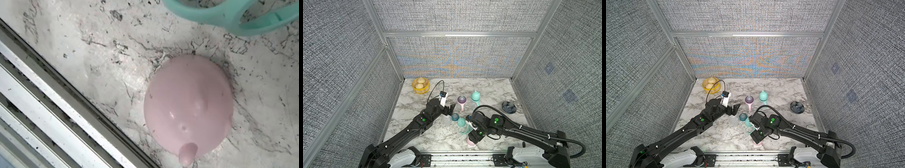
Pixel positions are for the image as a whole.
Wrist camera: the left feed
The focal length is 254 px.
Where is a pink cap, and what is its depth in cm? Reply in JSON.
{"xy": [189, 108], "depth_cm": 15.9}
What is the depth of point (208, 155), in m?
0.218
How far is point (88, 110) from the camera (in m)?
0.225
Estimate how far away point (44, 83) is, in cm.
22.5
